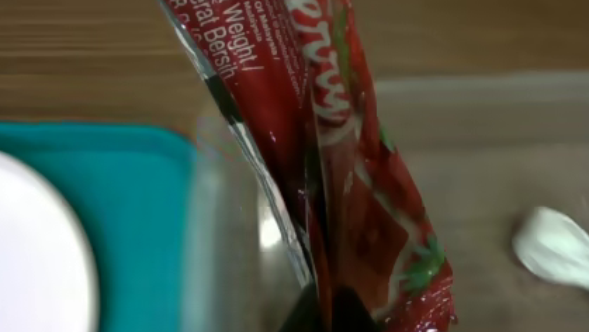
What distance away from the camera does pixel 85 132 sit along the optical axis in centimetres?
26.9

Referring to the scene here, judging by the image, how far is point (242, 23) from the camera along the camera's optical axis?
7.3cm

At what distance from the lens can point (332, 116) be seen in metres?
0.086

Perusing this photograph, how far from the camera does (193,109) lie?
11.21 inches

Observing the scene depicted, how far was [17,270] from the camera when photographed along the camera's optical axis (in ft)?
0.877

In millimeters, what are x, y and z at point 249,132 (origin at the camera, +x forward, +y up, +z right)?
(82, 6, -8)

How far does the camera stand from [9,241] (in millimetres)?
270

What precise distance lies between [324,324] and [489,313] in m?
0.219

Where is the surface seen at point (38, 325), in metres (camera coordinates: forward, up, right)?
(0.262, -0.087, -0.138)

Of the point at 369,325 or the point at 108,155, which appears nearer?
the point at 369,325

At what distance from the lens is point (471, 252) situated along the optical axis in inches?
10.36

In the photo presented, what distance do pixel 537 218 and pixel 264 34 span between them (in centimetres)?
23.5

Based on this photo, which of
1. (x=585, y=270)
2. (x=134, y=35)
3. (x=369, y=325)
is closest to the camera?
(x=369, y=325)

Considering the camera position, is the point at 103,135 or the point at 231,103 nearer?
the point at 231,103

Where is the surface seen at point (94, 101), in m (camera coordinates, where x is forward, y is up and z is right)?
(0.289, 0.040, -0.123)

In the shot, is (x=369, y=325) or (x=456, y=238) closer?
(x=369, y=325)

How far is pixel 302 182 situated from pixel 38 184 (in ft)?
0.751

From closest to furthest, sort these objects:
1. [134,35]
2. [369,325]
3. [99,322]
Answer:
[369,325]
[99,322]
[134,35]

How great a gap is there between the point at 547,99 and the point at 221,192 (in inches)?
8.22

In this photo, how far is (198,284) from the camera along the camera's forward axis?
0.268 m

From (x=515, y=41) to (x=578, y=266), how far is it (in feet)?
0.466

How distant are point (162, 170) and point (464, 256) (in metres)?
0.186

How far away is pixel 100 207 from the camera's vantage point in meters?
0.277
